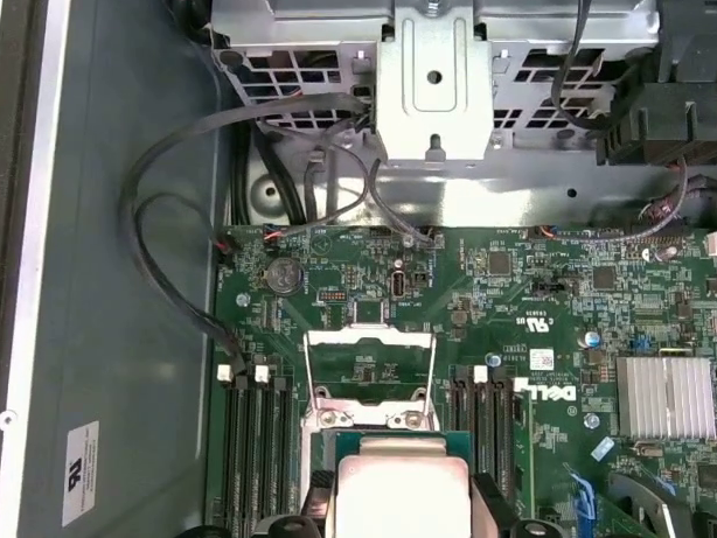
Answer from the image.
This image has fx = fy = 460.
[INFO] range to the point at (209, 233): 10 inches
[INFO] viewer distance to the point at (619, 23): 8 inches
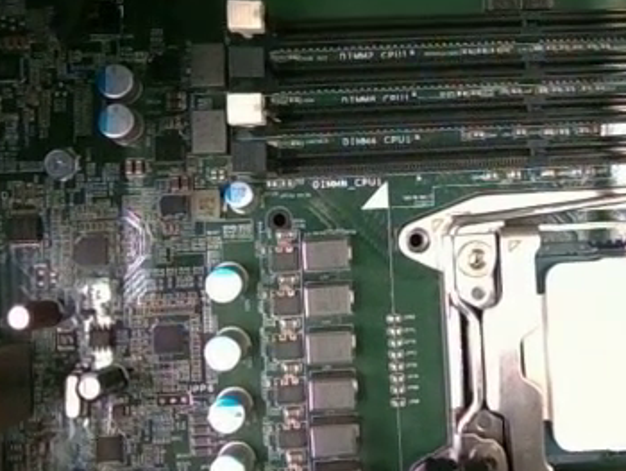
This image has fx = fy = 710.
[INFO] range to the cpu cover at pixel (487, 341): 6 inches
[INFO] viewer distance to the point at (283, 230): 7 inches
